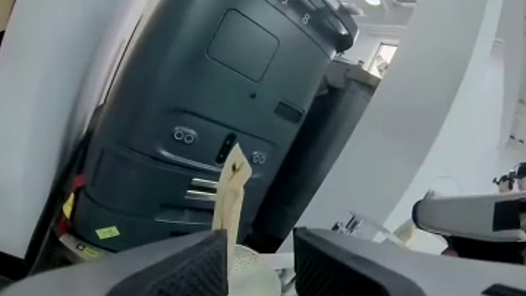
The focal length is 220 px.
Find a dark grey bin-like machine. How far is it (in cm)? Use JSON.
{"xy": [220, 95], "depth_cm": 50.7}
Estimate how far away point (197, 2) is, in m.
0.428
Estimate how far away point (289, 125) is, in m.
0.656
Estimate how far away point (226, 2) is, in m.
0.442
